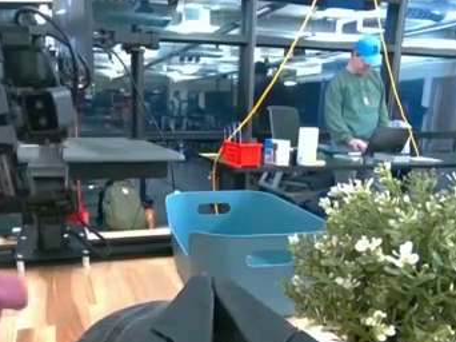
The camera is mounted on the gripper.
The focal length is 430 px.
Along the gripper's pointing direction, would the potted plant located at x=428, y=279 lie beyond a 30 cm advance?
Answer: nope
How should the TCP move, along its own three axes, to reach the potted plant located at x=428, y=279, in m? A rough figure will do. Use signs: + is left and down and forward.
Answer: [-0.16, 0.08, 0.16]
